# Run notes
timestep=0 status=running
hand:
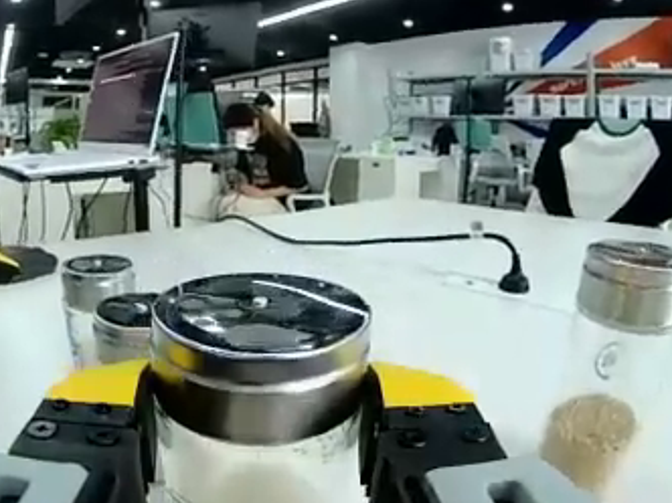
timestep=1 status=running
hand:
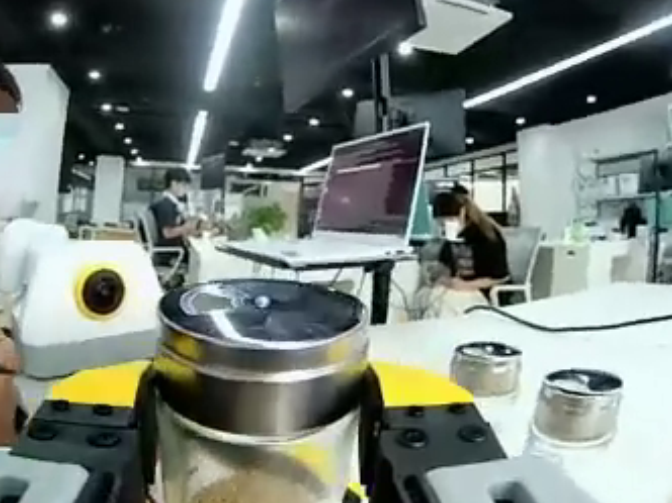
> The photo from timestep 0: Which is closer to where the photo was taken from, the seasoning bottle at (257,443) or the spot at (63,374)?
the seasoning bottle at (257,443)
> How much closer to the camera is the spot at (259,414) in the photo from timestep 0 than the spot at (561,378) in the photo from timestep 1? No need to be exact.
4 inches
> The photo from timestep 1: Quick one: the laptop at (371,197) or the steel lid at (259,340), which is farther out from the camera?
the laptop
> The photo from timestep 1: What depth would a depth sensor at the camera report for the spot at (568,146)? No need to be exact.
194 inches
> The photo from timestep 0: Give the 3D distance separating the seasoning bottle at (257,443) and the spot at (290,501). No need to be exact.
1 inch
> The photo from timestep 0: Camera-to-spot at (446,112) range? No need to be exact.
201 inches
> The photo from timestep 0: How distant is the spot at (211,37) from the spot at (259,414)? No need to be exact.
81 inches
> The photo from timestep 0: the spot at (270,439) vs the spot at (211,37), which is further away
the spot at (211,37)
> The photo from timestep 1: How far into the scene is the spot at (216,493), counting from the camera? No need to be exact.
4 inches
